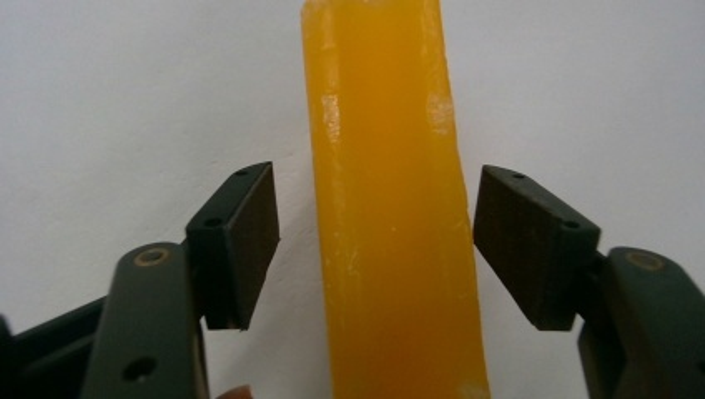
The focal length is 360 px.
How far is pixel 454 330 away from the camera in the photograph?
0.068 metres

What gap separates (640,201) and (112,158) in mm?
202

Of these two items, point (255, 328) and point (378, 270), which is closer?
point (378, 270)

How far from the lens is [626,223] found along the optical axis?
134 mm

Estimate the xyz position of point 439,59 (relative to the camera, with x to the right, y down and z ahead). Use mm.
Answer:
(17, -28, 71)

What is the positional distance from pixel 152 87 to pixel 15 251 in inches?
3.10

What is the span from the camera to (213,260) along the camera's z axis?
7.3cm

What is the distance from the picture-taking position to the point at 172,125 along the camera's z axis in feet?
0.457

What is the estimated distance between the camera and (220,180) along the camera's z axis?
0.446 feet

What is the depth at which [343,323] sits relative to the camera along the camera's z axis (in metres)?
0.069

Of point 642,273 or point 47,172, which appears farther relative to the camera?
point 47,172

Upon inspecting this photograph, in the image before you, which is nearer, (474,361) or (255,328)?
(474,361)

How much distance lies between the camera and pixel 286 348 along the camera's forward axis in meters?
0.127

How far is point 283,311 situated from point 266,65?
0.310ft

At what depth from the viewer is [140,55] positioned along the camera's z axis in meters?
0.143

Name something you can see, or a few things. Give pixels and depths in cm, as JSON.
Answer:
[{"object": "orange block", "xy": [391, 231], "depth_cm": 6.9}]

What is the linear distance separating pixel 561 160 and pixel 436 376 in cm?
10.6

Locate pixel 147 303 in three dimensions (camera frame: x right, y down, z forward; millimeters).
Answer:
(-35, 17, 60)
